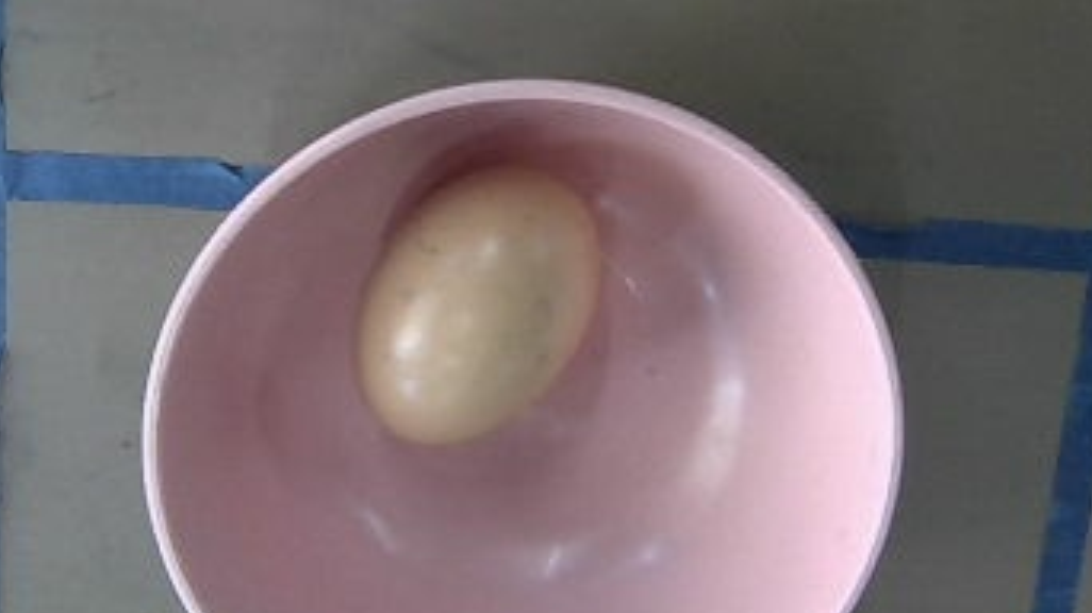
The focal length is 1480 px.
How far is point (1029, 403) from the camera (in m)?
0.325
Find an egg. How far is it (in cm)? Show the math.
Position in the image: (480, 295)
Edges: (410, 438), (543, 173)
Apparent span = √((543 - 410)² + (438 - 173)²) = 297 px
Real span ≈ 5.7 cm
Depth = focal length · real span / apparent span = 1480 · 5.7 / 297 = 28.4 cm
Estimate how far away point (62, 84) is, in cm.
30.0
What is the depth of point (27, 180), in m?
0.304
